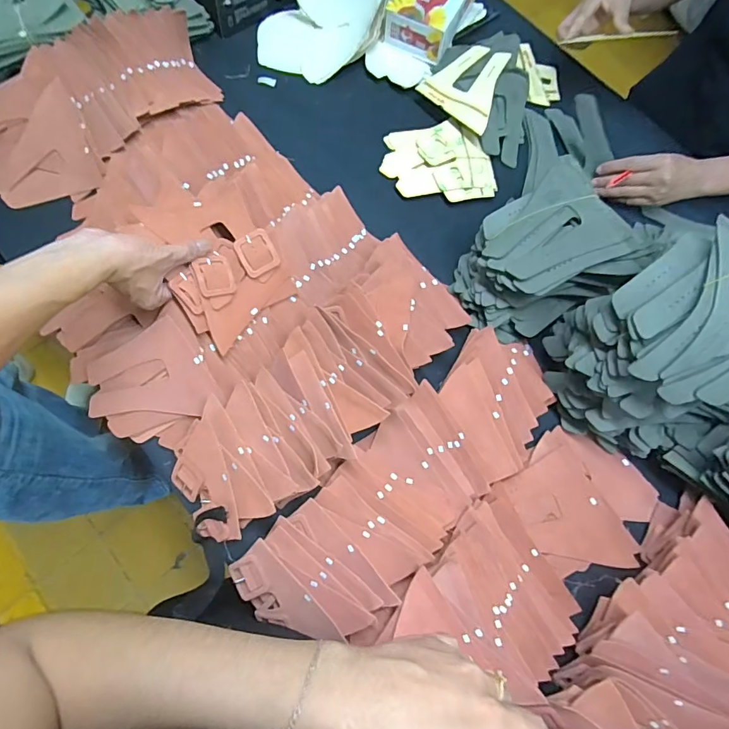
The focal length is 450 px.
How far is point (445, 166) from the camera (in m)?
0.72
